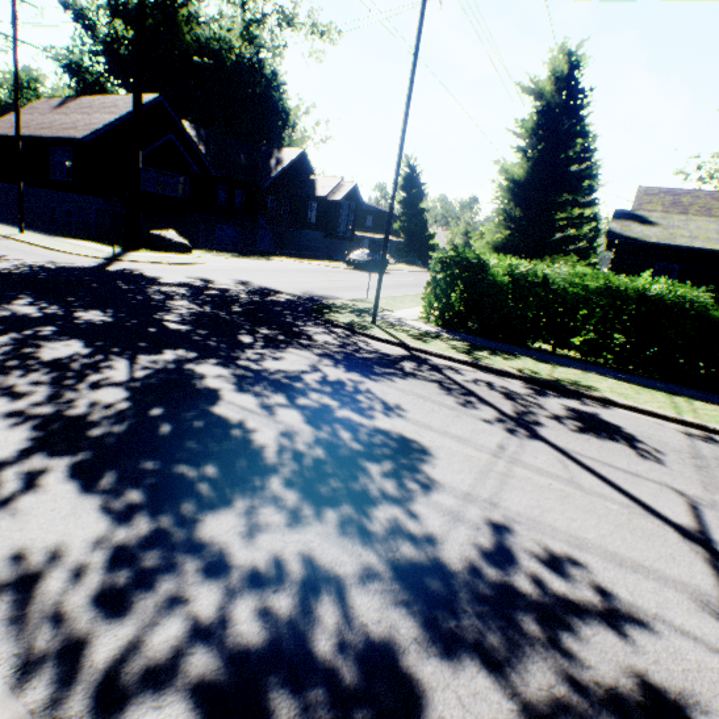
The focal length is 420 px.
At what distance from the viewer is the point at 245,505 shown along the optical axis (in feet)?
12.4

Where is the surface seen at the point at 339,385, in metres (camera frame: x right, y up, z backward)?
(-0.33, -0.42, -7.06)

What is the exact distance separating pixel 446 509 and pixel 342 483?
1.05 metres

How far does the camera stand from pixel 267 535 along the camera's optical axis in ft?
11.3

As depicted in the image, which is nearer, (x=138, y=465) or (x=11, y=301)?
(x=138, y=465)

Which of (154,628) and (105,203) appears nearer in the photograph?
(154,628)

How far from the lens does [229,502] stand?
149 inches

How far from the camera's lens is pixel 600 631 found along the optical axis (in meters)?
3.03

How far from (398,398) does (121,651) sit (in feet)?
16.3

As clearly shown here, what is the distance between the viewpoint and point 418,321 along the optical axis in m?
13.7

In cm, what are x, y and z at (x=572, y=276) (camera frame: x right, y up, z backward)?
(583, 229, -1135)

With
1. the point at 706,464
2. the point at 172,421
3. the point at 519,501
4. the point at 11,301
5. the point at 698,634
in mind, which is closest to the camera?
the point at 698,634

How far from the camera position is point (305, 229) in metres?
42.8

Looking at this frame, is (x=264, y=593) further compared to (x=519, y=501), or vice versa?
(x=519, y=501)

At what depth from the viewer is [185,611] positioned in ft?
8.91

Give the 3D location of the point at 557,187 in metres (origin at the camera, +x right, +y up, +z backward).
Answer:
(8.04, 6.99, -16.60)

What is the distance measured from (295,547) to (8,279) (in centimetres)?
1229

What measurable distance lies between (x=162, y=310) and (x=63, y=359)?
4.04 m

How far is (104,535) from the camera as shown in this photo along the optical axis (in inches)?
126

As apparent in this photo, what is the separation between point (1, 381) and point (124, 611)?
434 centimetres

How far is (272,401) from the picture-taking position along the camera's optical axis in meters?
6.03

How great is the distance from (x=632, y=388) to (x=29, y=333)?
12051 mm

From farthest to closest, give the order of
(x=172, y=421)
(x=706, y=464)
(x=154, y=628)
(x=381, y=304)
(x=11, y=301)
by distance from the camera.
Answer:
1. (x=381, y=304)
2. (x=11, y=301)
3. (x=706, y=464)
4. (x=172, y=421)
5. (x=154, y=628)
